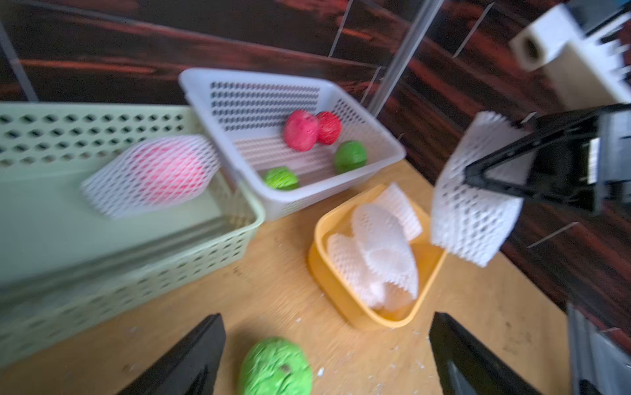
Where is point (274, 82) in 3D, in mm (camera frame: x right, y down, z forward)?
(-93, -211, 424)

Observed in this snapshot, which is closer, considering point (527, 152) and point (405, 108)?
point (527, 152)

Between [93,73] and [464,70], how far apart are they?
727 mm

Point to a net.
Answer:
(474, 204)

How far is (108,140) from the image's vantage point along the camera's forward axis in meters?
0.270

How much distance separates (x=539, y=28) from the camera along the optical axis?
0.536ft

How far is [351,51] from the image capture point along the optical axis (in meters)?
0.519

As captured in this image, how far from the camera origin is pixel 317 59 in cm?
47.0

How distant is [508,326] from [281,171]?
49.9 cm

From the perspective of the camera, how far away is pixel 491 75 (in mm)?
533

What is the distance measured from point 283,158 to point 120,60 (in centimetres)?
25.6

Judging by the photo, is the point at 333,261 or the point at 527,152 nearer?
the point at 527,152

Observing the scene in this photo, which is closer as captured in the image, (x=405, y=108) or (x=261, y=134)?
(x=261, y=134)

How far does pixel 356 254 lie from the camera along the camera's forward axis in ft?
0.984

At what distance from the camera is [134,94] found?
307 millimetres

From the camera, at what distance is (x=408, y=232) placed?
0.398 m

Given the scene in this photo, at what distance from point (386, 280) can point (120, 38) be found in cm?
42.4

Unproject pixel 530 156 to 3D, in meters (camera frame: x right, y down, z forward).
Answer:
(0.156, -0.031, 0.166)
